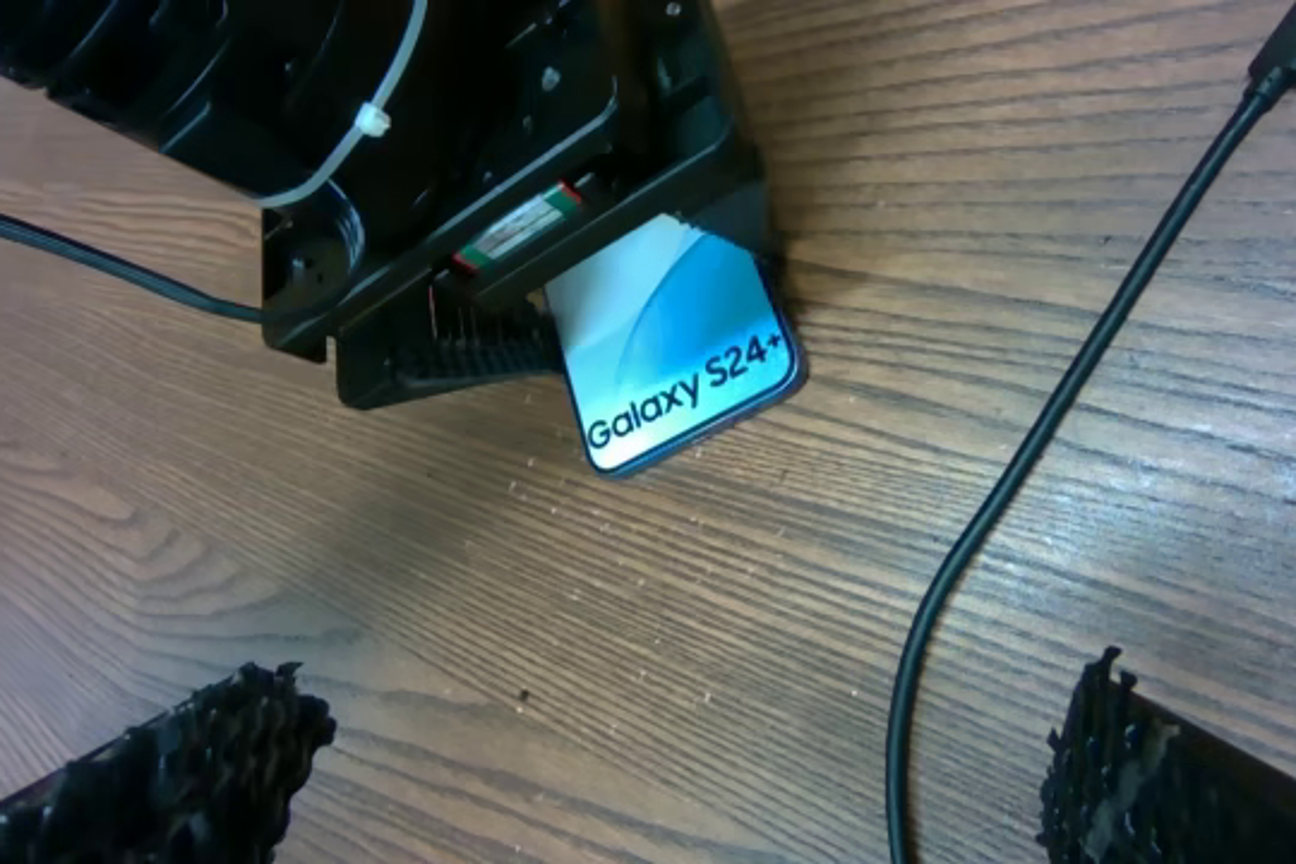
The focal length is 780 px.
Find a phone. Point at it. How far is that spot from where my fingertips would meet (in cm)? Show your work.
Where the fingertips would meet: at (686, 714), depth ≈ 9.5 cm
Phone: at (682, 356), depth ≈ 23.3 cm
Ahead = object depth - fingertip depth = 23.3 - 9.5 = 13.8 cm
Right of the fingertips ≈ -0.2 cm
Down from the fingertips ≈ -5.6 cm
Total distance = sqrt(ahead^2 + right^2 + down^2) = sqrt(13.8^2 + (-0.2)^2 + (-5.6)^2) = 14.9 cm
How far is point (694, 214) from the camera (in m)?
0.164
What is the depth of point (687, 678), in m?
0.224
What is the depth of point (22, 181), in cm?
54.5
